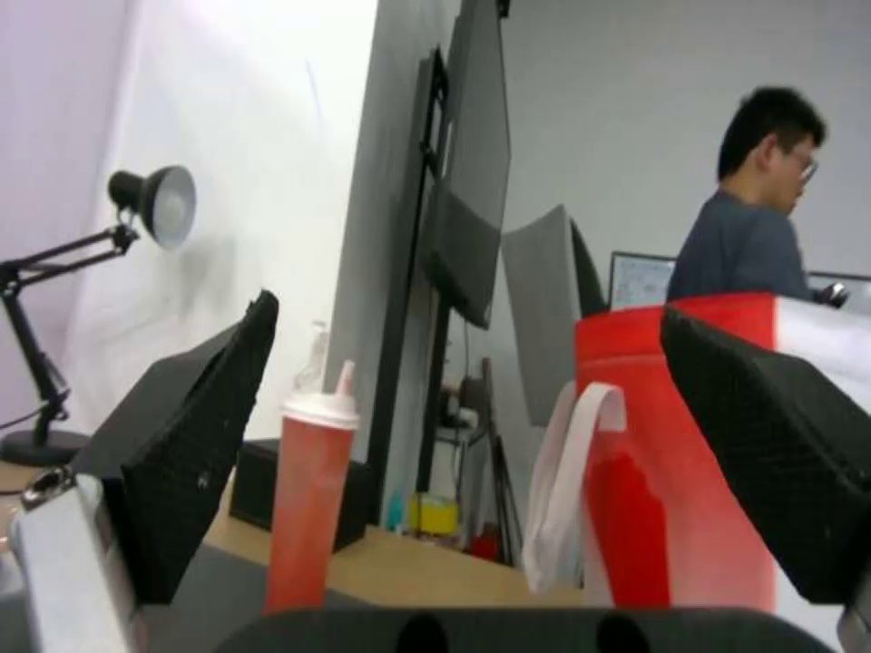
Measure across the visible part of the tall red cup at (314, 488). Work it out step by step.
True span ≈ 7.0 cm
Opposite edges: (275, 484), (342, 491)
Apparent span = √((342 - 275)² + (491 - 484)²) = 67 px
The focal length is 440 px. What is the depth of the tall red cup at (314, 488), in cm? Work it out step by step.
Depth = focal length · true span / apparent span = 440 · 7.0 / 67 = 46.0 cm
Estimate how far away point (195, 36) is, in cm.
103.1
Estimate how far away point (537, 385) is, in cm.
191.6
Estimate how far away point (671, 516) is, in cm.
28.9
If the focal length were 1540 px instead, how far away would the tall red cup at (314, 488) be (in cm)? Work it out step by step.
Depth = focal length · true span / apparent span = 1540 · 7.0 / 67 = 160.9 cm
